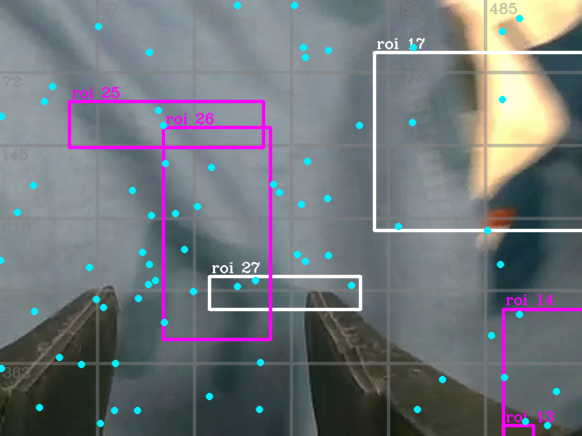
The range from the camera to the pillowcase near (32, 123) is 156 millimeters.
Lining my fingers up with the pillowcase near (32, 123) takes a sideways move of 43 millimeters left.
